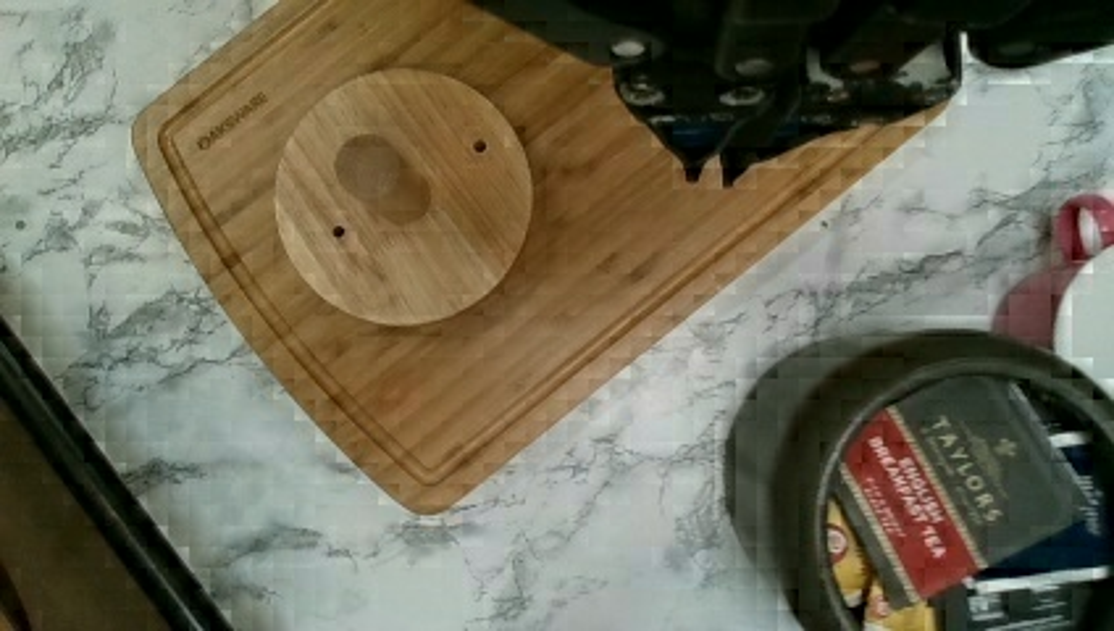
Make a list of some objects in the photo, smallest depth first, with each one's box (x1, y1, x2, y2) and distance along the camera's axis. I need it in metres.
- dark round pot: [725, 331, 1114, 631]; 0.347 m
- round wooden lid: [276, 68, 533, 326]; 0.403 m
- red mug: [993, 195, 1114, 350]; 0.432 m
- wooden cutting board: [134, 0, 925, 513]; 0.465 m

